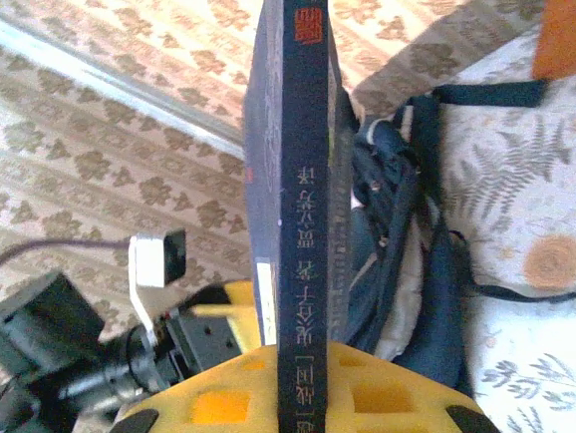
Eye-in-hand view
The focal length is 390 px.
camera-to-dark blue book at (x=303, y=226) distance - 6.5 cm
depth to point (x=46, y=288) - 29.5 cm
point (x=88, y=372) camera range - 30.7 cm
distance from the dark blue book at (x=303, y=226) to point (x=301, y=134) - 1.5 cm
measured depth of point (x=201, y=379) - 7.3 cm
